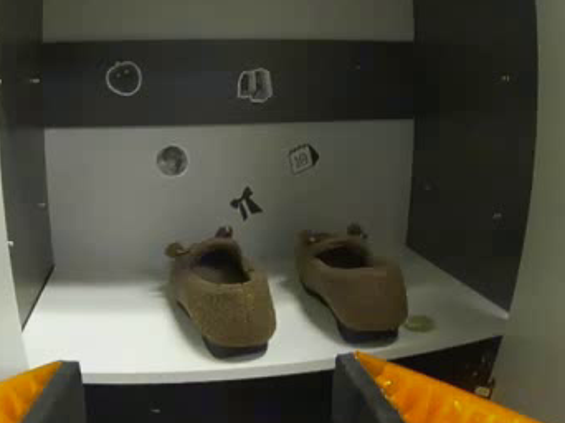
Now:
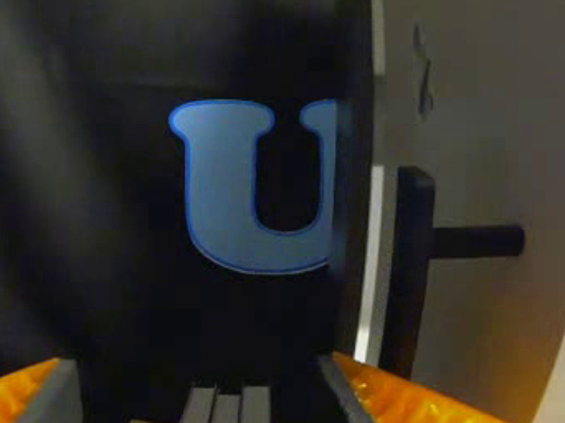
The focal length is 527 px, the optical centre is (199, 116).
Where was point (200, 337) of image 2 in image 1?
out of view
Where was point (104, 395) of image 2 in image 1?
out of view
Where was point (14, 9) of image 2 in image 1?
out of view
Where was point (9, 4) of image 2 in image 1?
out of view
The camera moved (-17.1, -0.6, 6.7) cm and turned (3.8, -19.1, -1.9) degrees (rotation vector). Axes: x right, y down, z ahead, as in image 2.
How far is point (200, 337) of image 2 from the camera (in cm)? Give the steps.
In image 1: out of view, so can't triangulate
Estimated depth ≈ 85.7 cm
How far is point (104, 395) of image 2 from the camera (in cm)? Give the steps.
In image 1: out of view, so can't triangulate
Estimated depth ≈ 82.8 cm
